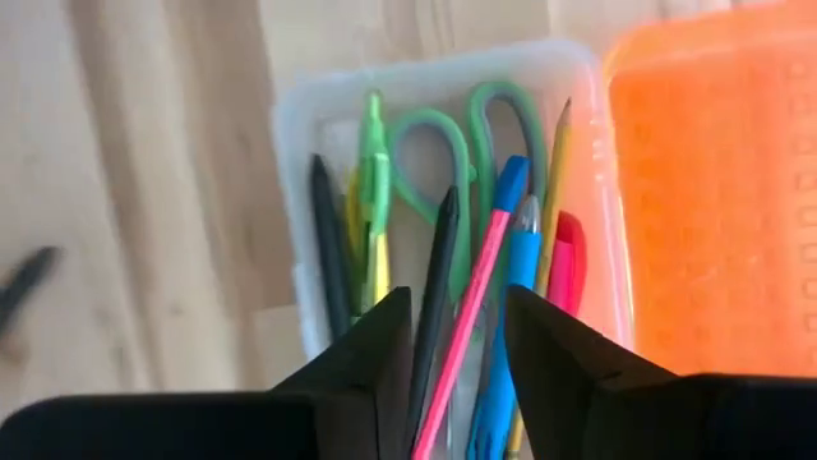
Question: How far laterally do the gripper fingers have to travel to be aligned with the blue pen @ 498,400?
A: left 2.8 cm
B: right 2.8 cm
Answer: B

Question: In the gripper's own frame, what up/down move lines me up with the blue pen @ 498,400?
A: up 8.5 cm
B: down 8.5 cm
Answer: B

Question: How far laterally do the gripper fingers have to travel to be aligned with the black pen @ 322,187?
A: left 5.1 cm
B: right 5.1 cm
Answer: A

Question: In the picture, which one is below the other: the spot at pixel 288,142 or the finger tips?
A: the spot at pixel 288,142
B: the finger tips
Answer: B

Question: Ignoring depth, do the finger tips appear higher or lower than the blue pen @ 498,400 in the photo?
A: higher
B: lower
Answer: A

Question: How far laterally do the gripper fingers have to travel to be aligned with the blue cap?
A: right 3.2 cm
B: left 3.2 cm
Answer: A

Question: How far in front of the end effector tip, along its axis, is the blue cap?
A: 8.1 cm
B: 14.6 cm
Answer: A

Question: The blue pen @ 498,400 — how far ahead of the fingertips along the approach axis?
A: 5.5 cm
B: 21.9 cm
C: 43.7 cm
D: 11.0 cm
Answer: A

